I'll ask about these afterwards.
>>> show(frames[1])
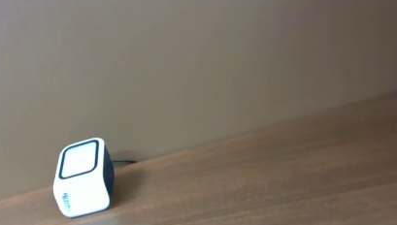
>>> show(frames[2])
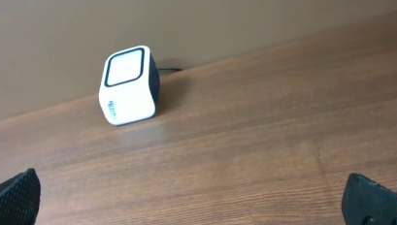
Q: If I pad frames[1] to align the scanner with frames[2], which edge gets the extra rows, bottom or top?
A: Bottom.
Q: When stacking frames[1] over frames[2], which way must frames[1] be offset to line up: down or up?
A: Up.
